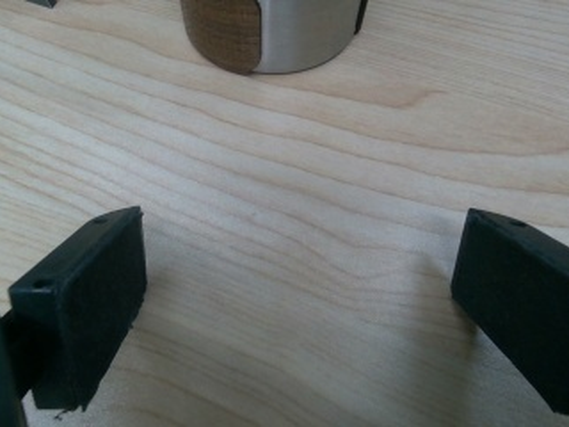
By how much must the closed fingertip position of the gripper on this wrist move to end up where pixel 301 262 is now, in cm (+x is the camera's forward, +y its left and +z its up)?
(-0.6, -0.3, -0.7)

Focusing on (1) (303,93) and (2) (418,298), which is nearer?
(2) (418,298)

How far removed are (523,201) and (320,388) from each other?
81 mm

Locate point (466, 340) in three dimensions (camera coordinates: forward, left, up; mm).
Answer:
(99, -45, -32)

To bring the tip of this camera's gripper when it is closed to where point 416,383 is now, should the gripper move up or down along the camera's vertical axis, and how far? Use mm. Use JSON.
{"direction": "down", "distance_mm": 34}

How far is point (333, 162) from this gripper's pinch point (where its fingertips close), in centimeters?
2.8

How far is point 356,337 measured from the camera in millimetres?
98

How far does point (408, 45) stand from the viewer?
14.8 centimetres

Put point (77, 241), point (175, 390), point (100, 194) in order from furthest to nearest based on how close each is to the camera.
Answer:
point (100, 194), point (175, 390), point (77, 241)

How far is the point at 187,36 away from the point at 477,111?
0.356ft

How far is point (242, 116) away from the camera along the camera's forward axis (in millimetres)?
129

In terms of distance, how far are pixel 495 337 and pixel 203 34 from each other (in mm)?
121

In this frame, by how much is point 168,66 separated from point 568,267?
0.430ft

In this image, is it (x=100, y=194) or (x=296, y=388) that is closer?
(x=296, y=388)

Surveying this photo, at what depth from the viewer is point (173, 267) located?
104mm

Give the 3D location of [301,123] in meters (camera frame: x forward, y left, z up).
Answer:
(0.129, -0.005, 0.030)

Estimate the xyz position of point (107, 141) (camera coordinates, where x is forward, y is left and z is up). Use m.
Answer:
(0.123, 0.058, 0.024)

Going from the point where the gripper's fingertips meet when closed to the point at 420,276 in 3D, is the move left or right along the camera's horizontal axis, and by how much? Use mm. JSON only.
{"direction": "right", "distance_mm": 35}

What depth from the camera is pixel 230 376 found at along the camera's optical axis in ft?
0.303

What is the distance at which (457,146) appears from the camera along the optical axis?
0.416 ft

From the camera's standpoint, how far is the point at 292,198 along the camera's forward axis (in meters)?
0.115

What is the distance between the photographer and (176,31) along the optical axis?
0.148 metres

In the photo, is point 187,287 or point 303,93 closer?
point 187,287

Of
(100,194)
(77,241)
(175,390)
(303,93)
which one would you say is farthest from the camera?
(303,93)

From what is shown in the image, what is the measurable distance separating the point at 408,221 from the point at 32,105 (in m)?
0.130

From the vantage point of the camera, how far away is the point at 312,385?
9.2 centimetres
